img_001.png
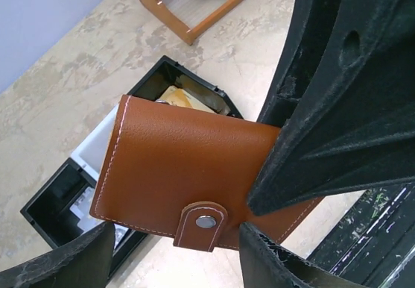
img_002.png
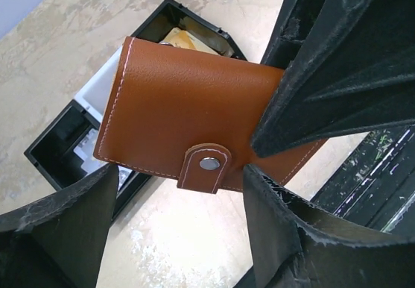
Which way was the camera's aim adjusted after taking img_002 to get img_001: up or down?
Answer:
up
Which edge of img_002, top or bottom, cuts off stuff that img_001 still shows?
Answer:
top
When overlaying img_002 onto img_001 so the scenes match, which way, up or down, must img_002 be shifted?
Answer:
down
